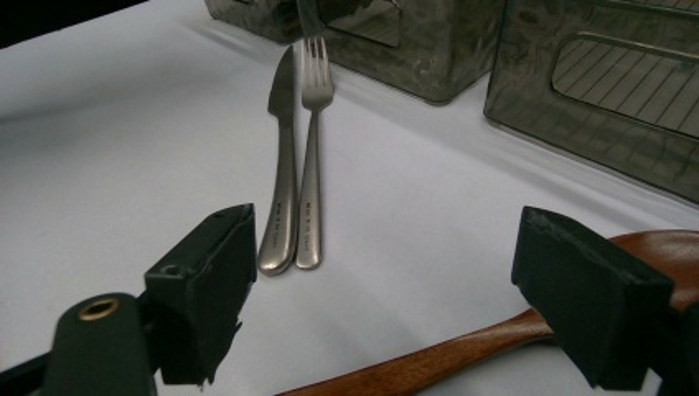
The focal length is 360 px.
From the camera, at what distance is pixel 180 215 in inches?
7.85

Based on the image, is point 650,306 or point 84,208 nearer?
point 650,306

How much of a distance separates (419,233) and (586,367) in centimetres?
10.0

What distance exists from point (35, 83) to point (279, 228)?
351mm

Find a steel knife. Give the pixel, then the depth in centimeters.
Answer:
[281,165], 21.2 centimeters

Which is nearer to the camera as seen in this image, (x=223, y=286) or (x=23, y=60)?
(x=223, y=286)

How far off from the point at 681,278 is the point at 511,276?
7.9 cm

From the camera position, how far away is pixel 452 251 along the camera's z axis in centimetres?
16.0

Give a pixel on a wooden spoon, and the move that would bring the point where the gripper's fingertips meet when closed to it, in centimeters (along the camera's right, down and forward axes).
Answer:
[445, 355], offset (2.5, 4.8, 1.2)

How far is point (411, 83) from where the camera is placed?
243 mm

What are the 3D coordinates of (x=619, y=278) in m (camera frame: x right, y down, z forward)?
(0.048, 0.014, 0.063)

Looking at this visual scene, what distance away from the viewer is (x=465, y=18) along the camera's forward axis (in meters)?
0.208

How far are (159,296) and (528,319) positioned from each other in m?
0.121

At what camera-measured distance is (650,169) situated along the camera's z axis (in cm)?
16.6

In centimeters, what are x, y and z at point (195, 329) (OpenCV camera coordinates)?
(-2.7, 2.3, 6.2)

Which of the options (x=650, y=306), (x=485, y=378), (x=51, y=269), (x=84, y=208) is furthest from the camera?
(x=84, y=208)

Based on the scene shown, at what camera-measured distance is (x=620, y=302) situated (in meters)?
0.063

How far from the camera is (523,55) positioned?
18.0 cm

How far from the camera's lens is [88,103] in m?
0.310
